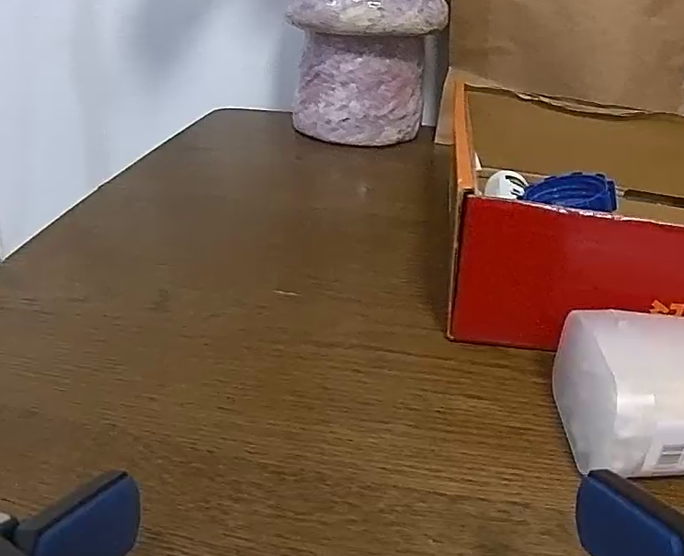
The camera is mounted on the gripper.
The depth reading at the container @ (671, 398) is 211 mm.
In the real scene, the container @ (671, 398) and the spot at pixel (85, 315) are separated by 257 mm, point to point.
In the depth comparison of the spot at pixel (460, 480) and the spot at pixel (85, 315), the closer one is the spot at pixel (460, 480).
